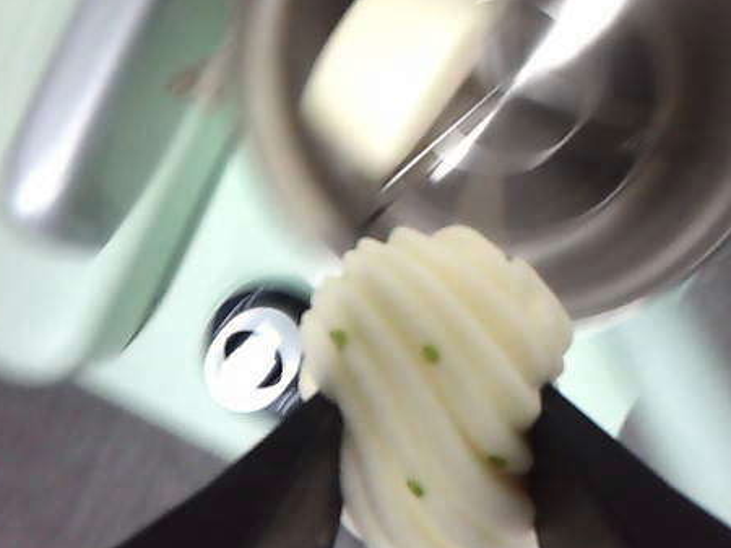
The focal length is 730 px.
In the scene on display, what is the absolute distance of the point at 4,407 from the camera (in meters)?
0.372

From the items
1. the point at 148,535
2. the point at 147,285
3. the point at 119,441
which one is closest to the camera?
the point at 148,535

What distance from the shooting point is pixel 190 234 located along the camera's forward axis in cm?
29.2

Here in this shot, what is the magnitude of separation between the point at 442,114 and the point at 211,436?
0.159 m

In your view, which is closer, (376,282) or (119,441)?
(376,282)

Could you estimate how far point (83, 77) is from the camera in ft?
0.728

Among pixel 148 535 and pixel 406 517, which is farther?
pixel 406 517

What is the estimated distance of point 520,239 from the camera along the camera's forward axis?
0.217m

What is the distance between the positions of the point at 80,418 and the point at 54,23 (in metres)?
0.189

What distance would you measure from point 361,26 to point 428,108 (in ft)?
0.098

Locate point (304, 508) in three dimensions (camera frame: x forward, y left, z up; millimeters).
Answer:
(97, 8, -30)

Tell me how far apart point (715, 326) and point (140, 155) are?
0.247 metres

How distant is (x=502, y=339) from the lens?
112 mm

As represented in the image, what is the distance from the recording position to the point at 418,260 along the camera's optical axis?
117 millimetres

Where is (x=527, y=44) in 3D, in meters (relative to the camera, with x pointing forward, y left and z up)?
(0.223, -0.051, 0.072)

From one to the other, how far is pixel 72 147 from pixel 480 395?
0.166 metres

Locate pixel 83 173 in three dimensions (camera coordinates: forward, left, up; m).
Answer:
(0.233, 0.086, 0.031)

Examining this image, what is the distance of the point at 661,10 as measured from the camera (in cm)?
20.5

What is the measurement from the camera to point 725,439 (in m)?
0.219

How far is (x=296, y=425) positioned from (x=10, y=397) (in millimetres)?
311

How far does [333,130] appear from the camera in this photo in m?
0.218

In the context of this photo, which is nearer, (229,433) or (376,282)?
(376,282)

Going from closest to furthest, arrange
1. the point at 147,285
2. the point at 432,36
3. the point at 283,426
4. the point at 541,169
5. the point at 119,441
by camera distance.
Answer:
1. the point at 283,426
2. the point at 432,36
3. the point at 541,169
4. the point at 147,285
5. the point at 119,441
